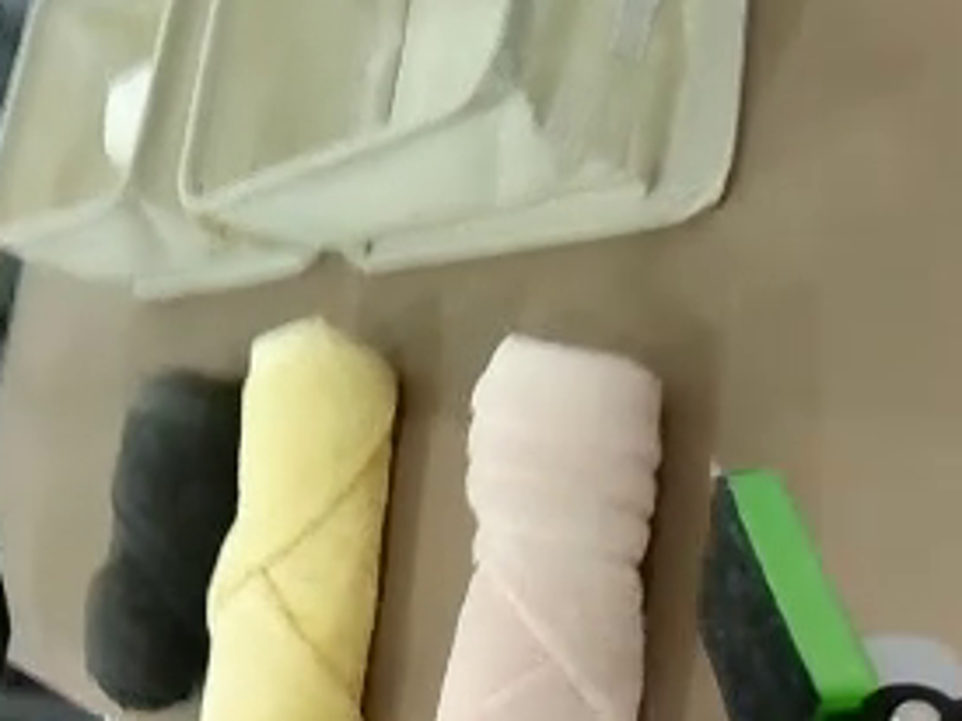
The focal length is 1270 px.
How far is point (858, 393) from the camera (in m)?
0.427
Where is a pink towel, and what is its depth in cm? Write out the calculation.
Pixel: (536, 617)
Opposite edges: (460, 612), (640, 638)
Apparent size = √((640 − 460)² + (638 − 612)²) = 182 px
Physical size ≈ 6.9 cm
Distance = focal length × physical size / apparent size = 1270 × 6.9 / 182 = 48.1 cm
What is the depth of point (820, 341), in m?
0.447
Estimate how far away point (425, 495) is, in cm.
61.2
